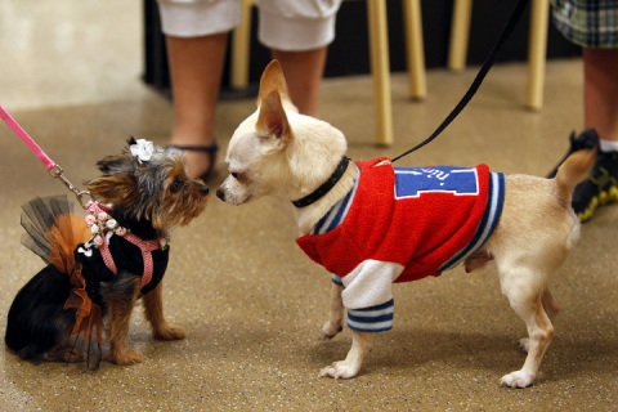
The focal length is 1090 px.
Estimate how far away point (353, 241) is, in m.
1.112
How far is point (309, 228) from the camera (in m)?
1.140
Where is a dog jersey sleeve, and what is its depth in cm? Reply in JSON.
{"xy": [370, 295], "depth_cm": 111.7}
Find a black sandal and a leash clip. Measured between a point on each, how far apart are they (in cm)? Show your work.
Black sandal: pixel (197, 148), depth: about 161.7 cm
Leash clip: pixel (70, 186), depth: about 116.2 cm
Gap in the image plane: about 10.9 cm
Depth gap = 161.7 - 116.2 = 45.5 cm
Straight-line distance = sqrt(gap in the image plane^2 + depth gap^2) = sqrt(10.9^2 + 45.5^2) = 46.8 cm
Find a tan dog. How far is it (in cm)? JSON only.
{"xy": [312, 168], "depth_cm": 111.3}
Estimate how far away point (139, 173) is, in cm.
113.3
